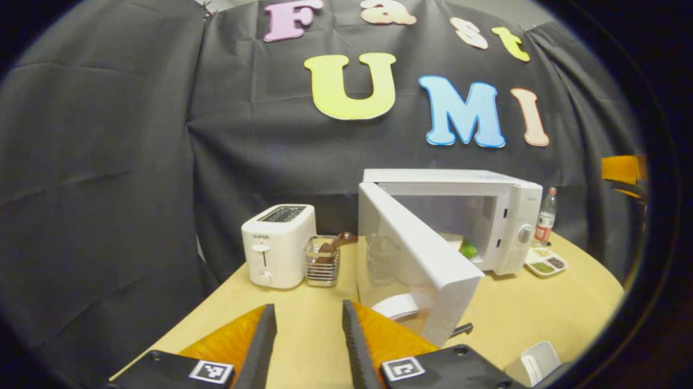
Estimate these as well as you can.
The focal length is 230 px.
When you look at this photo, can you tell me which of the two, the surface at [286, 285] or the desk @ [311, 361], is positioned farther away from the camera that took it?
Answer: the surface at [286, 285]
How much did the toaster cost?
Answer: I can't tell its price.
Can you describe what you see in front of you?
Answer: I see a light wooden table with a white toaster, a small wire basket and a white microwave with its door open, in front of a dark curtain decorated with colourful letters.
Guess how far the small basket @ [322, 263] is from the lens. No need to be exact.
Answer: about 505 millimeters
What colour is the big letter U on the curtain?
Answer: Yellow
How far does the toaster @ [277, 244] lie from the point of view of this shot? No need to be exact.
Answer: about 453 millimeters
